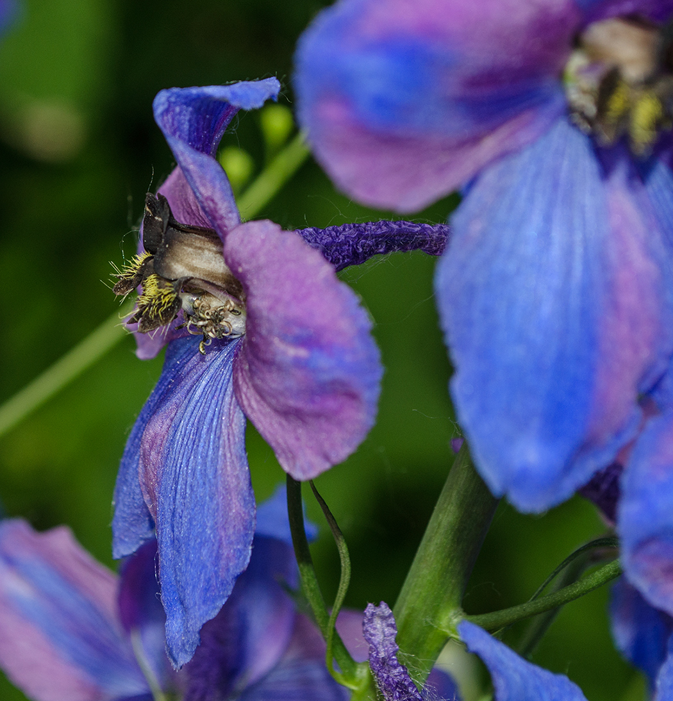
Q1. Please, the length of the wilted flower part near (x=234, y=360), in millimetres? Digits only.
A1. 36

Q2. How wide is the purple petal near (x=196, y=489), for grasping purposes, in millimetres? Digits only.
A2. 7

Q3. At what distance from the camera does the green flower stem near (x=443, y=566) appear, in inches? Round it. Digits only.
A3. 4

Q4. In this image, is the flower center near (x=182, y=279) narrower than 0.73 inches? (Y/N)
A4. Y

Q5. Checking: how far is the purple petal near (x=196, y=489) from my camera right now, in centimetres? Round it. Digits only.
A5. 9

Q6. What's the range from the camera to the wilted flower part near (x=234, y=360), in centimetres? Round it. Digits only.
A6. 9

